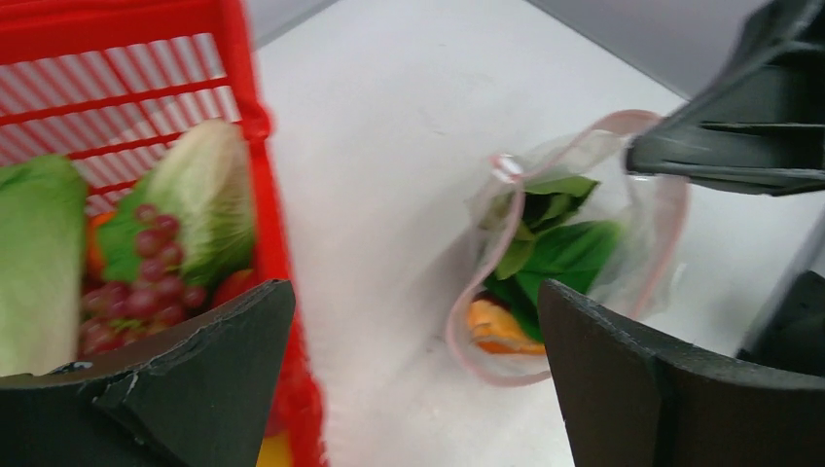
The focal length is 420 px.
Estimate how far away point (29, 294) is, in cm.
29.8
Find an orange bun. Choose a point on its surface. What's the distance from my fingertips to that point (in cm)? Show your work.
Where the fingertips would meet: at (414, 289), depth ≈ 14.9 cm
Orange bun: at (498, 331), depth ≈ 31.7 cm
Forward = object depth − fingertip depth = 31.7 − 14.9 = 16.8 cm
Right of the fingertips ≈ 6.2 cm
Down from the fingertips ≈ 5.2 cm
Total distance = √(forward² + right² + down²) = √(16.8² + 6.2² + 5.2²) = 18.6 cm
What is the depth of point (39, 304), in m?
0.300
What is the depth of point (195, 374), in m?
0.085
